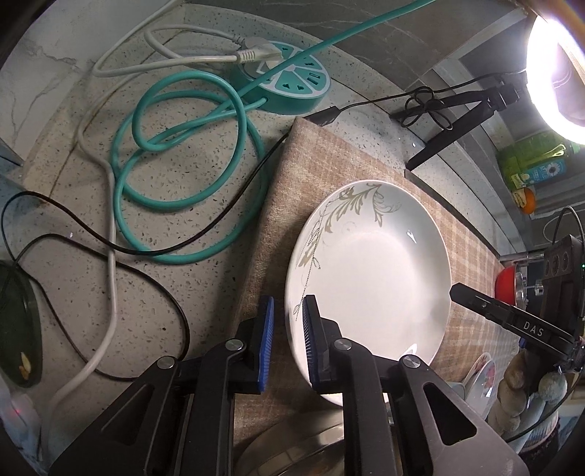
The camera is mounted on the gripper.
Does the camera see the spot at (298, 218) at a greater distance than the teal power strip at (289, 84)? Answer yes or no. No
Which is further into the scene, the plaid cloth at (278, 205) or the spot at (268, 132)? The spot at (268, 132)
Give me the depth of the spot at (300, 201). 16.7 cm
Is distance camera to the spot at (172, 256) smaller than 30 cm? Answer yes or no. Yes
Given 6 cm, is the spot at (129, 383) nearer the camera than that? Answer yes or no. No
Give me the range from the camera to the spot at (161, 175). 16.4 cm
